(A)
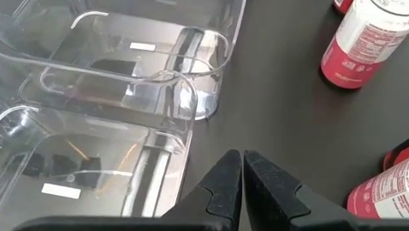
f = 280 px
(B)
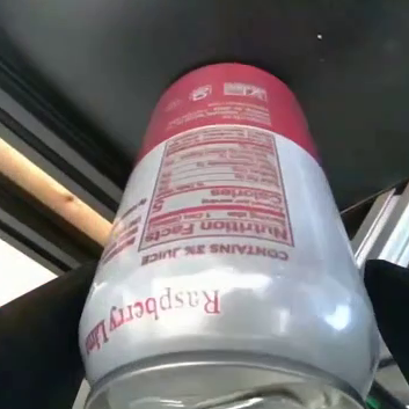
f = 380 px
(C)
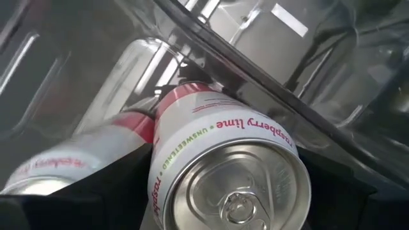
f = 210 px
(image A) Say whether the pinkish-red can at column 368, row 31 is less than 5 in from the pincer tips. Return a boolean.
false
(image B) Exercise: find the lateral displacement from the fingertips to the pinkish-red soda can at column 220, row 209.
left by 0.2 in
